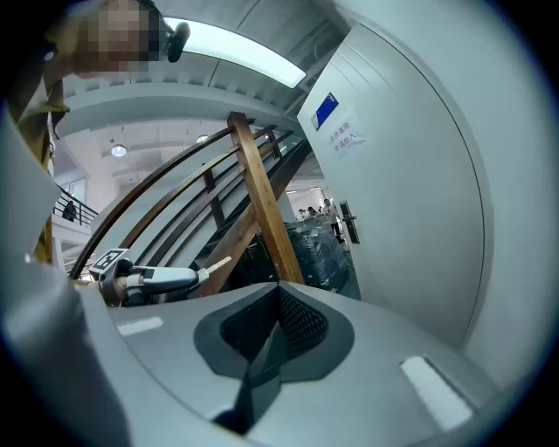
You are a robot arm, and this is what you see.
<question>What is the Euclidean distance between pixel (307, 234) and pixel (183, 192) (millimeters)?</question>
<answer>2051 millimeters</answer>
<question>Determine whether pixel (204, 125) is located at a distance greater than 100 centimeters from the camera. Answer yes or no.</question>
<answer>yes</answer>
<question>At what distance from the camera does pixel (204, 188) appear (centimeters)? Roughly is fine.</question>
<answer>209 centimeters</answer>
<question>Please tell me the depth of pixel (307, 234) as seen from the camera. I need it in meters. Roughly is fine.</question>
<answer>1.49 meters</answer>
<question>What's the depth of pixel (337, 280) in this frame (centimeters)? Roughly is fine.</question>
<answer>158 centimeters</answer>
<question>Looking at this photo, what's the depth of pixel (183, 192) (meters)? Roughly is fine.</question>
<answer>1.88 meters</answer>
